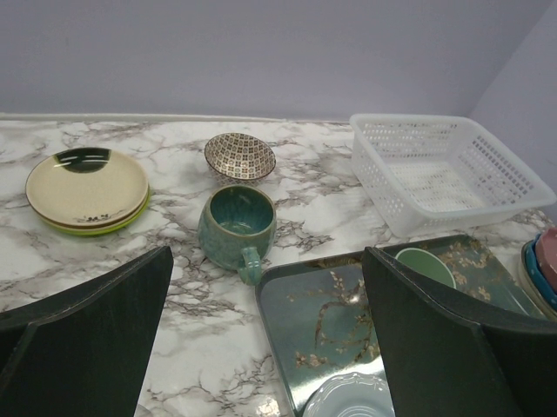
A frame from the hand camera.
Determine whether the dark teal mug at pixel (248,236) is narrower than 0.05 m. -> No.
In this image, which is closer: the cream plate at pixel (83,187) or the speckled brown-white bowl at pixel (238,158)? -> The cream plate.
